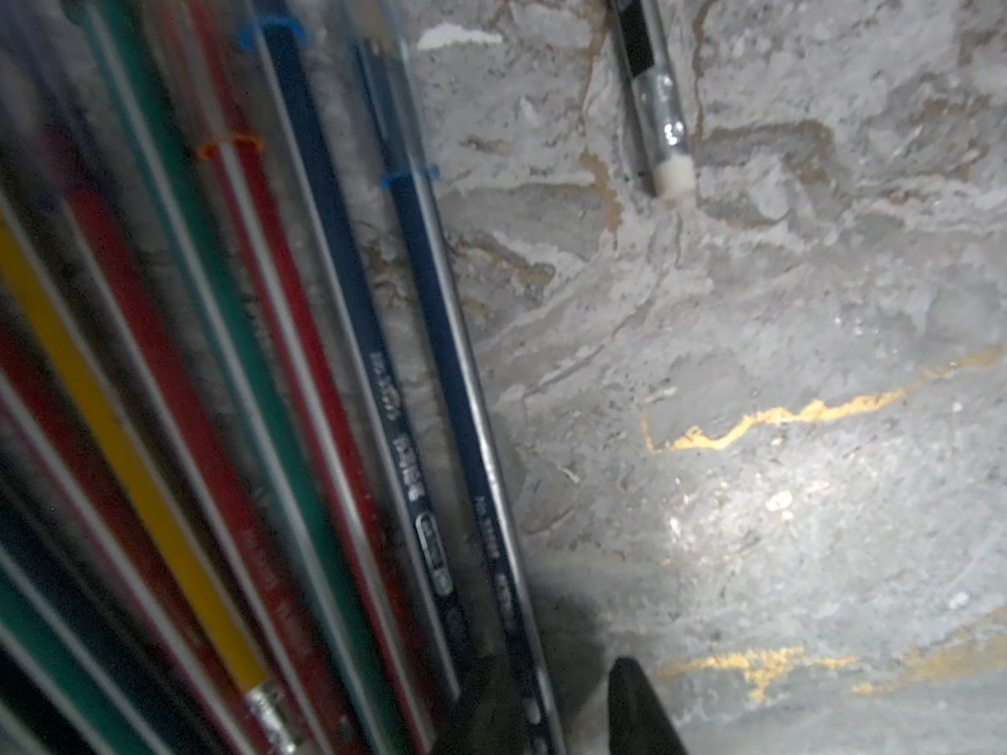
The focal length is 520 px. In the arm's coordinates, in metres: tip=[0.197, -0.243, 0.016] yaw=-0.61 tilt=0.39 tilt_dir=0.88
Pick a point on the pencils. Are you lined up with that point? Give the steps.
Pencils: pixel (166, 411)
Where the gripper would land: (559, 674)
Error right in the picture ≈ -0.069 m
Error up in the picture ≈ 0.050 m
Picture right, in the arm's axes = (cos(yaw), sin(yaw)) = (cos(-0.61), sin(-0.61)) = (0.820, -0.573)
Picture up, in the arm's axes = (-sin(yaw), cos(yaw)) = (0.573, 0.820)
Move = error right · picture right + error up · picture up = -0.069 · (0.820, -0.573) + 0.050 · (0.573, 0.820) = (-0.028, 0.081) m
New position = tip + move = (0.197, -0.243) + (-0.028, 0.081) = (0.169, -0.162) m
Length of the move = √((-0.028)² + 0.081²) = 0.086 m
Lined up (within 0.02 m)? 0.086 ≥ 0.02, so no
